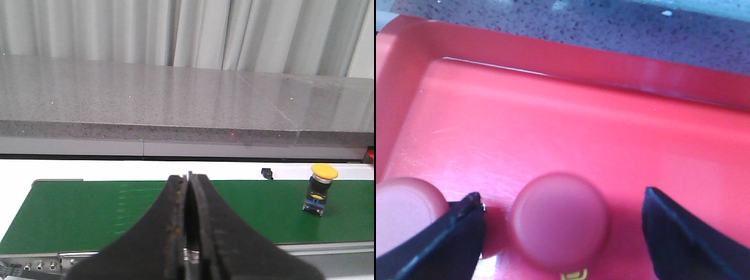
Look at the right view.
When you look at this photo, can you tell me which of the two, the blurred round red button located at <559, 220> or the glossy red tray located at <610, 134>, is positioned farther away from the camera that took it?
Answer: The glossy red tray.
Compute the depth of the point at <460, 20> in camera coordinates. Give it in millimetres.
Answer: 163 millimetres.
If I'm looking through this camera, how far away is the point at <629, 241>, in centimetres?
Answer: 17.9 centimetres.
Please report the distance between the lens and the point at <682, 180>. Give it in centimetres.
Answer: 19.4 centimetres.
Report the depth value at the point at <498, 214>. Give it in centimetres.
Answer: 18.0 centimetres.
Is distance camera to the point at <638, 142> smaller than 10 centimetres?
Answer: No.
